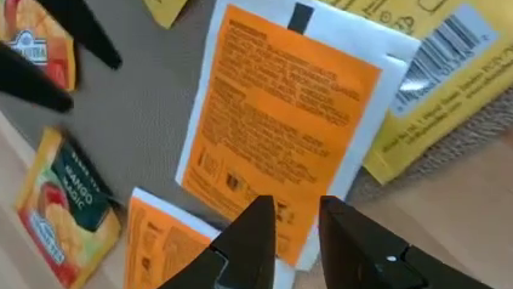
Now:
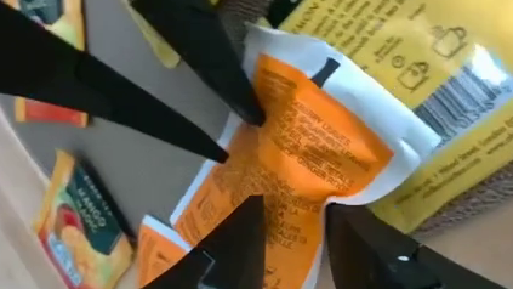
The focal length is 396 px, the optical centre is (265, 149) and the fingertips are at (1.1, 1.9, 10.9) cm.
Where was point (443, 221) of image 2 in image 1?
[427, 165]
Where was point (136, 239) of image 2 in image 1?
[125, 214]
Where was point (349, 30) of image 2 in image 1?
out of view
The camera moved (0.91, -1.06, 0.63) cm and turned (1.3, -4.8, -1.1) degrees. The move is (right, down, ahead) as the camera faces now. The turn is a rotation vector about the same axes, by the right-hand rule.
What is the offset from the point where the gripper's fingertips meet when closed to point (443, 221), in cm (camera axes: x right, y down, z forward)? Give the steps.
Same point in image 1: (427, 165)
Lens distortion: small
Corrected for the turn = (427, 165) rotated by (-1.3, 4.8, 1.1) degrees = (467, 178)
Parallax in y = 178 - 221 = -43 px
Pixels from centre = 178 - 149 = 29 px
Depth = (focal length * move down - pixels from centre * move ahead) / parallax = (396 * (-1.06) - 29 * 0.63) / (-43) = (-419.76 - 18.27) / (-43) = -438.03 / (-43) = 10.2 cm
Right of the camera = (x - centre x) * depth / focal length = (443 - 265) * 10.2 / 396 = 4.6 cm
Down from the camera = (y - centre y) * depth / focal length = (221 - 149) * 10.2 / 396 = 1.9 cm
Offset = (right, down, depth) - fingertips = (4.6, 1.9, 10.2) - (1.1, 1.9, 10.9) = (3.5, 0.0, -0.7) cm
Is that point where the fingertips would close? maybe
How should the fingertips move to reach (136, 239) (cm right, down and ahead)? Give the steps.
Same point in image 1: (125, 214)
Lens distortion: small
Corrected for the turn = (125, 214) rotated by (-1.3, 4.8, 1.1) degrees = (160, 219)
Parallax in x = 160 - 136 = 24 px
Pixels from centre = 160 - 265 = -105 px
Depth = (focal length * move right - pixels from centre * move ahead) / parallax = (396 * 0.91 - (-105) * 0.63) / 24 = (360.36 - (-66.15)) / 24 = 426.51 / 24 = 17.8 cm
Right of the camera = (x - centre x) * depth / focal length = (136 - 265) * 17.8 / 396 = -5.8 cm
Down from the camera = (y - centre y) * depth / focal length = (239 - 149) * 17.8 / 396 = 4.0 cm
Offset = (right, down, depth) - fingertips = (-5.8, 4.0, 17.8) - (1.1, 1.9, 10.9) = (-6.9, 2.1, 6.9) cm
Is that point where the fingertips would close? no
